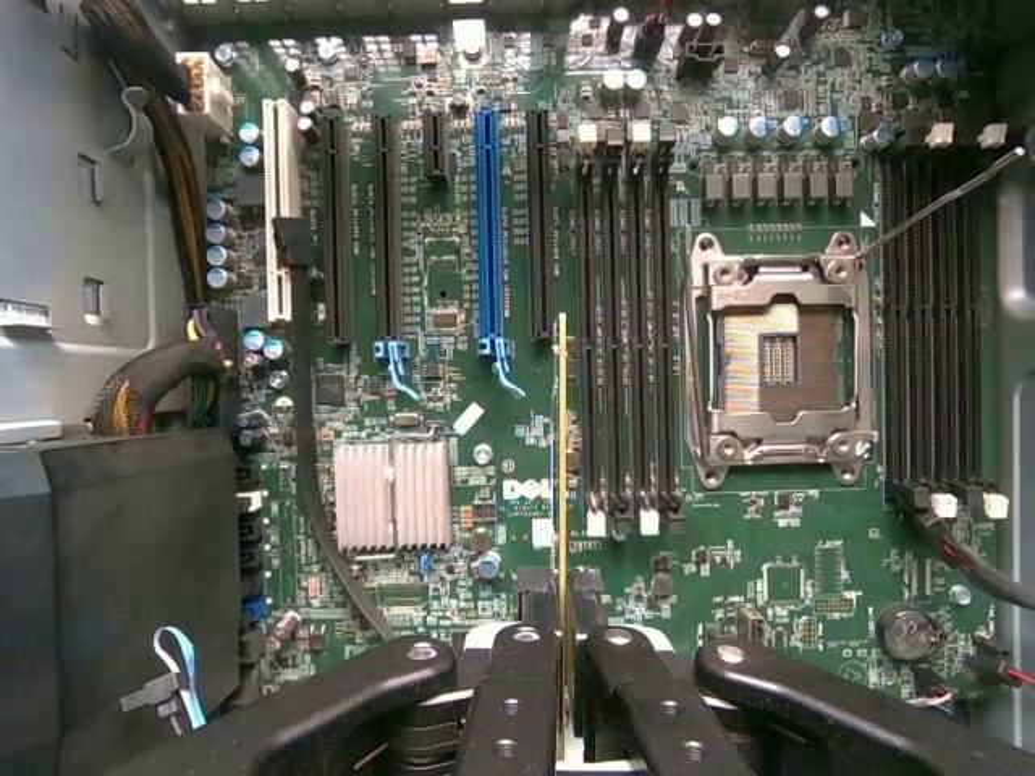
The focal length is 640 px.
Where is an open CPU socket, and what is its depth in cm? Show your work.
Location: (785, 356)
Edges: (776, 256), (781, 463)
Size in pixels = sqrt((781 - 776)^2 + (463 - 256)^2) = 207 px
Real size: about 8.4 cm
Depth = focal length * real size / size in pixels = 640 * 8.4 / 207 = 26.0 cm
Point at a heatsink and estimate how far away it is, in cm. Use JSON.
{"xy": [390, 493], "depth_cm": 25.6}
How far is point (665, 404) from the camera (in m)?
0.26
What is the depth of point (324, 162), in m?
0.25
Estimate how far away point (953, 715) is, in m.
0.28
